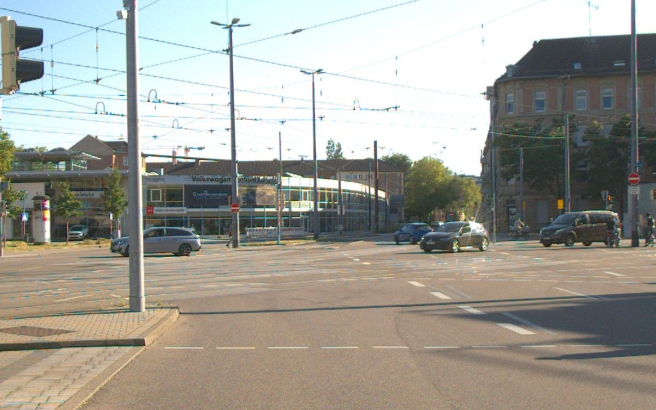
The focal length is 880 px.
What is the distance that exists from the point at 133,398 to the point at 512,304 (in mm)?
11656

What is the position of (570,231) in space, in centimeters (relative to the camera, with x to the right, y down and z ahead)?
(1380, 144, 5097)

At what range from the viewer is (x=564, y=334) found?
13368mm

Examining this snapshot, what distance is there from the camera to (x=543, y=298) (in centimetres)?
1947

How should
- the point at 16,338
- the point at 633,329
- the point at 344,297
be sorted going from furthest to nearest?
1. the point at 344,297
2. the point at 633,329
3. the point at 16,338

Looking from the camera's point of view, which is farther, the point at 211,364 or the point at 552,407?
the point at 211,364

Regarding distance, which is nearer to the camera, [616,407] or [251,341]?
[616,407]

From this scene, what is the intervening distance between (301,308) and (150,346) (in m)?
6.17

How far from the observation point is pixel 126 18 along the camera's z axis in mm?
14574

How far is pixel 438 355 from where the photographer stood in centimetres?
1102

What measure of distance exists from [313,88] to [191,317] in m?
64.6

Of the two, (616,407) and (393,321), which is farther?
(393,321)

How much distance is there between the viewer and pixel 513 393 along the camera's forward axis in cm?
847

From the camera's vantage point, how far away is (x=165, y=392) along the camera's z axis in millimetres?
8153

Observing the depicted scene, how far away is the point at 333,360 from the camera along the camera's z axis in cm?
1041

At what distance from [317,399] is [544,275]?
19.0m

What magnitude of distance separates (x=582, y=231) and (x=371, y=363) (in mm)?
43510

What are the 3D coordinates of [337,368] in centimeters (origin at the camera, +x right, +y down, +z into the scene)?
(11, 174, 977)

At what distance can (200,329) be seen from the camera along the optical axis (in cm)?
1331

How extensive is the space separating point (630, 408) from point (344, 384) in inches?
104

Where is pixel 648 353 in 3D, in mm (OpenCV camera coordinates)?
(4084, 1814, 11453)

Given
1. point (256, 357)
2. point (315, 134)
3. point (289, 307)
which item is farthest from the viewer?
point (315, 134)

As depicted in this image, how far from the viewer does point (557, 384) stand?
29.5 ft
